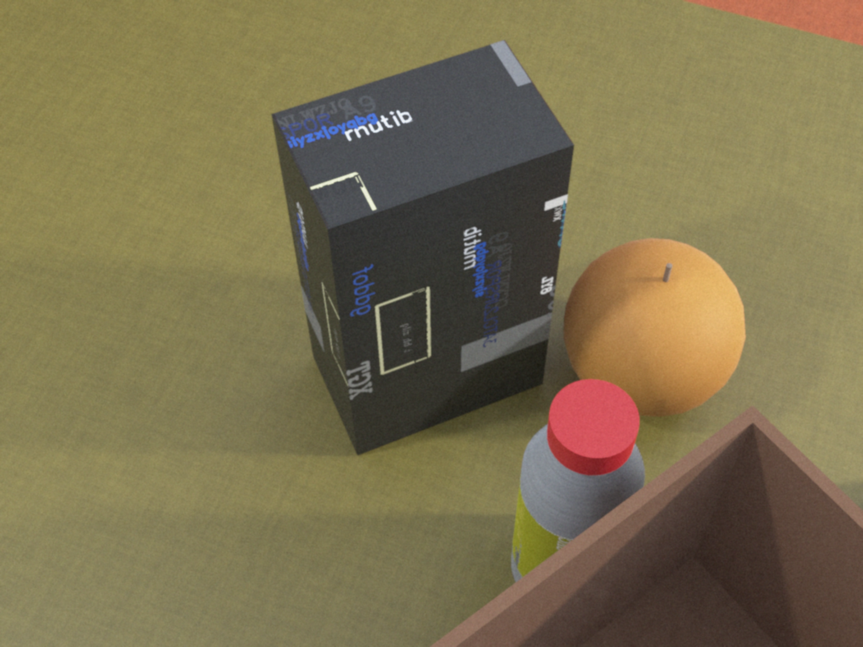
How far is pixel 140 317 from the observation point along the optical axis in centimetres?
58.2

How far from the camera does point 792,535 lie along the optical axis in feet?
1.409

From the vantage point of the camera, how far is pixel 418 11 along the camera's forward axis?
0.696m

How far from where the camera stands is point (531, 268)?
474mm

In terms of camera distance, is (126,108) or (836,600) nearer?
(836,600)

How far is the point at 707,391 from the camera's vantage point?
51.2 cm

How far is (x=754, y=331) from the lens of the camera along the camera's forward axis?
57.4 cm

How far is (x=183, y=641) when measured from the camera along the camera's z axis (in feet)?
1.621

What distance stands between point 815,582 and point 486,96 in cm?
21.0

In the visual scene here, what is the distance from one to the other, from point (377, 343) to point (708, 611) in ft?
0.575

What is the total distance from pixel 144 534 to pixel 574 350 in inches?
7.90

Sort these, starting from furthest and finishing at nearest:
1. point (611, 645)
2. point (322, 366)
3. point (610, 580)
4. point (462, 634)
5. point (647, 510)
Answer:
point (322, 366)
point (611, 645)
point (610, 580)
point (647, 510)
point (462, 634)

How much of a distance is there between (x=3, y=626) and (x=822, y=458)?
0.357m

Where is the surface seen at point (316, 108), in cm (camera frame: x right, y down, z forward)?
(-4.1, -7.6, 43.1)

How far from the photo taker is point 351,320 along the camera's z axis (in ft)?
1.481

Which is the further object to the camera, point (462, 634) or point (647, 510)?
point (647, 510)

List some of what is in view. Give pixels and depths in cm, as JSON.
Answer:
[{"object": "box", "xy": [426, 239], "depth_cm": 43.0}]

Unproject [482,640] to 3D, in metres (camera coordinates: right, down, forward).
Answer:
(0.016, 0.100, 0.384)
